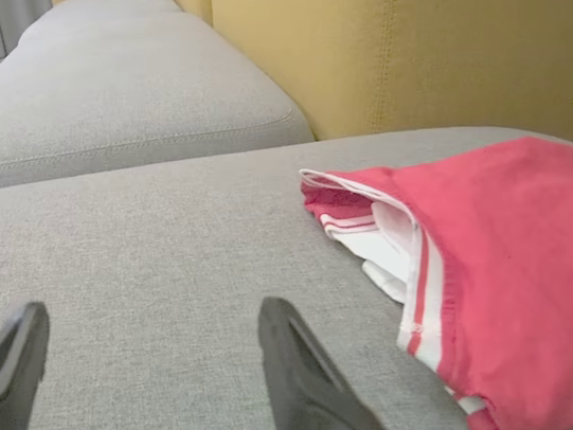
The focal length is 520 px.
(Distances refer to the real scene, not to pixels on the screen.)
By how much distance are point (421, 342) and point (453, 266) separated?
0.054 m

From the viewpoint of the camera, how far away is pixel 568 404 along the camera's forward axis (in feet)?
0.671

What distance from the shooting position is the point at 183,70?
32.99 inches

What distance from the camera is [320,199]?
1.140 feet

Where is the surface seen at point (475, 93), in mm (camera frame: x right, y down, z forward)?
(198, -129, 657)

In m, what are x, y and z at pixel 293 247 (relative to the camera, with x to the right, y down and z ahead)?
(0.004, 0.019, 0.312)

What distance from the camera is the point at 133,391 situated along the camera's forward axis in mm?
209

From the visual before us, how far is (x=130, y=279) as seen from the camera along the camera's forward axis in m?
0.278

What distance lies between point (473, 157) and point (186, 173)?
20.3 cm

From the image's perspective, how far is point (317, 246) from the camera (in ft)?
1.034

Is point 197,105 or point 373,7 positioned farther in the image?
point 197,105

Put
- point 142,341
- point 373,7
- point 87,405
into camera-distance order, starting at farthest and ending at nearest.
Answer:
1. point 373,7
2. point 142,341
3. point 87,405

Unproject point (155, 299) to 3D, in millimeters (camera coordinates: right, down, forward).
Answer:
(-67, 43, 263)

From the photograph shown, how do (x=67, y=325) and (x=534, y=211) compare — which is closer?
(x=67, y=325)

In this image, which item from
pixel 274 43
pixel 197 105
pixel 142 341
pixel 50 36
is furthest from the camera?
pixel 50 36

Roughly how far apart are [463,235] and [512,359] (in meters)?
0.076

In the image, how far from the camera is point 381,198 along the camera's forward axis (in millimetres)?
290

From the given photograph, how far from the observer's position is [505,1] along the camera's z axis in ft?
2.035

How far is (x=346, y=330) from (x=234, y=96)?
0.546m

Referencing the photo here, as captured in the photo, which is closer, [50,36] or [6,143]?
[6,143]

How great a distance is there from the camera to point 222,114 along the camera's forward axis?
0.700m

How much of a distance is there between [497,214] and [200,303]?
0.497 feet

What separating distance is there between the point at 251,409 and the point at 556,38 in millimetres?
592
